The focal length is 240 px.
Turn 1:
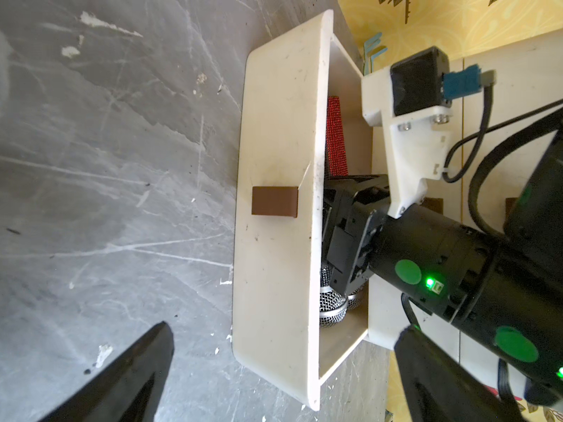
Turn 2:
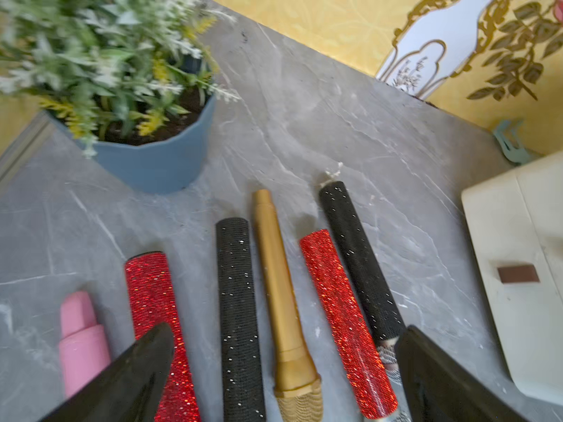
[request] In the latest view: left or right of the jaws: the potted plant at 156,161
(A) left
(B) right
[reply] A
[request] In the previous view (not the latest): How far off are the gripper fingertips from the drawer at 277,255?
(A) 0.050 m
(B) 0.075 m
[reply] B
